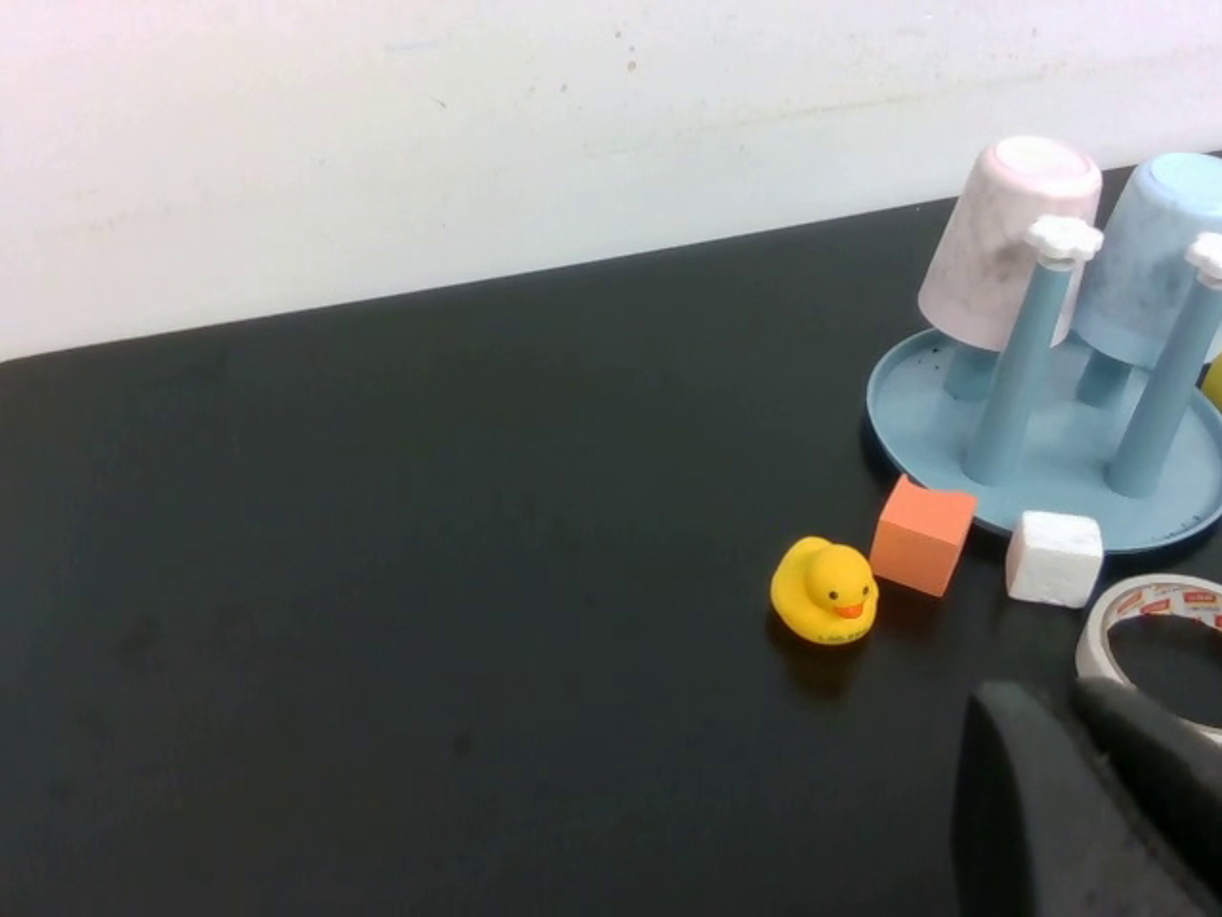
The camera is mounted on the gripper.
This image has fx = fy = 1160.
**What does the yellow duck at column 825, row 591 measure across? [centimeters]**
4.6 cm

